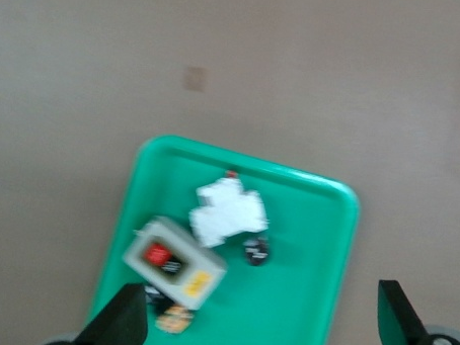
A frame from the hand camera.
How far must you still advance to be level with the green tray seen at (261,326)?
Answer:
Approximately 29.6 cm.
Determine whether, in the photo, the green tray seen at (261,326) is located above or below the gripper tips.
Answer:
Below.
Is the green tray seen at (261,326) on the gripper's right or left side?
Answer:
Left.
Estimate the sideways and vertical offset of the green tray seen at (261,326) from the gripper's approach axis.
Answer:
Left by 2.3 cm, down by 19.0 cm.
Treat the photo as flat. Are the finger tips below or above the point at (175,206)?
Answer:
Below.
